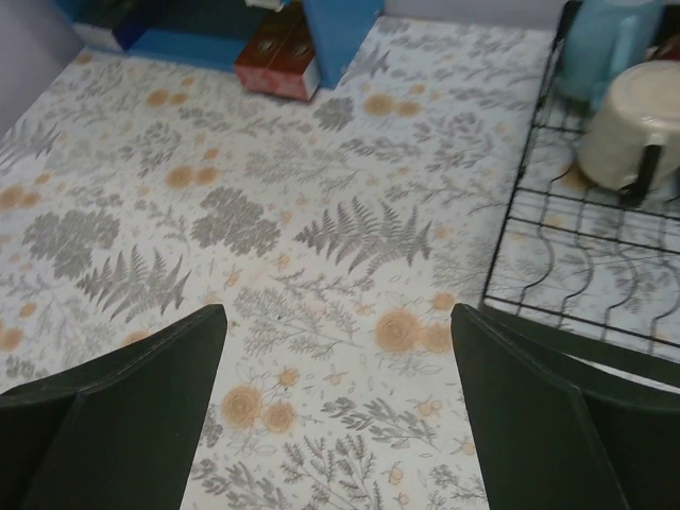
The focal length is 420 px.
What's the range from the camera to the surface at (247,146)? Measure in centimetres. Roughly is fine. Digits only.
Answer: 57
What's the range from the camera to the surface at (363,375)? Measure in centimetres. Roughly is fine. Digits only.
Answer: 40
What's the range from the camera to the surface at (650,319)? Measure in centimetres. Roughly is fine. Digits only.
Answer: 38
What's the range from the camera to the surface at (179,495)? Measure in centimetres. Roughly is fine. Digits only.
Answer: 11
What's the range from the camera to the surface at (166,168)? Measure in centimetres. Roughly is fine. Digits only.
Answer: 58
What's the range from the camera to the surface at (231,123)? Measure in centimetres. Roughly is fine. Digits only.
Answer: 60
